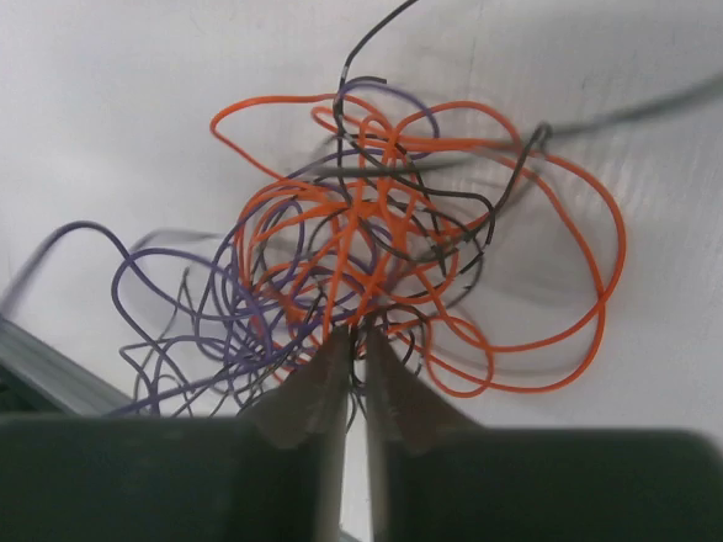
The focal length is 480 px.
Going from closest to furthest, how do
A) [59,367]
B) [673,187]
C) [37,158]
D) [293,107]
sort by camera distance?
[673,187] → [293,107] → [37,158] → [59,367]

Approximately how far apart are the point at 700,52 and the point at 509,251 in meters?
0.07

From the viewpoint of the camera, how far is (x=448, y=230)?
0.544ft

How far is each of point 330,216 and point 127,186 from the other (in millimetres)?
139

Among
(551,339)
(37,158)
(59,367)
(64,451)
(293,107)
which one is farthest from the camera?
(59,367)

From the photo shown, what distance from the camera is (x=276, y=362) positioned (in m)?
0.21

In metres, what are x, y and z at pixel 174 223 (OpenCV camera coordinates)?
(-0.094, -0.024, 0.243)

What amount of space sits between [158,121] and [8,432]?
0.23 metres

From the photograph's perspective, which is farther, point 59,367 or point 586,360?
point 59,367

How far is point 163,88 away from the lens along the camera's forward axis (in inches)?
9.14

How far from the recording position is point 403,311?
178 millimetres

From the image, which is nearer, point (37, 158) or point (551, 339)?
point (551, 339)

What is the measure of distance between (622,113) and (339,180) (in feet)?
0.31

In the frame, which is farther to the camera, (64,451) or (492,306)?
(492,306)

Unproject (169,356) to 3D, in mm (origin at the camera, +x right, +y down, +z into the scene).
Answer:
(-106, 47, 264)

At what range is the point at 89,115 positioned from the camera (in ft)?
0.88

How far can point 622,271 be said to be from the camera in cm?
14.0

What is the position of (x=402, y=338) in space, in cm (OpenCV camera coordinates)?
(1.5, 2.5, 17.7)

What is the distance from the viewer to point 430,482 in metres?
0.03

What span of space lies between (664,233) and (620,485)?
0.409ft

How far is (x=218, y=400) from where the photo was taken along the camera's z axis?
0.812 ft

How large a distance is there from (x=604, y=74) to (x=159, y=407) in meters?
0.27

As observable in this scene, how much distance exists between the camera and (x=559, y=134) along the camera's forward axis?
14.4cm
